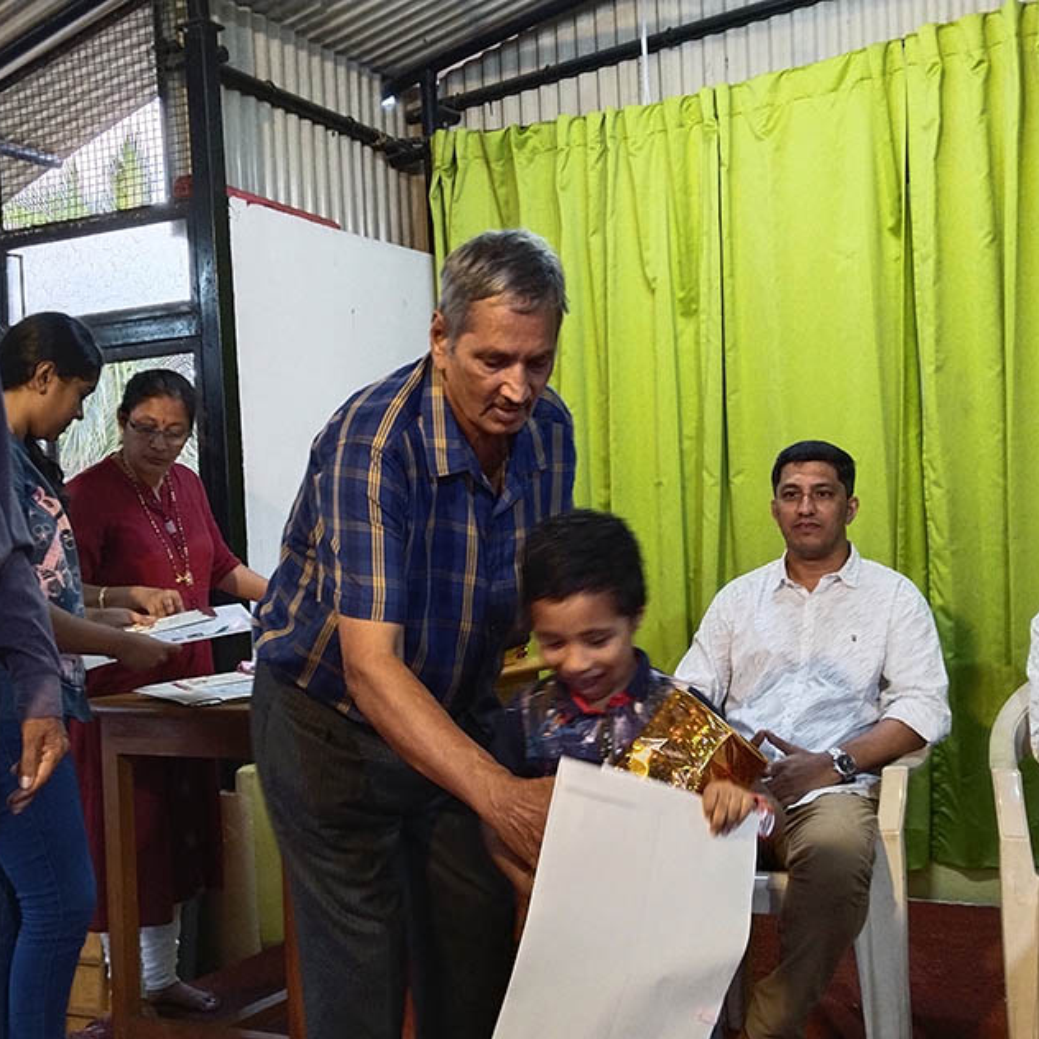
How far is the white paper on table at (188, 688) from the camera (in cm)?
283.8
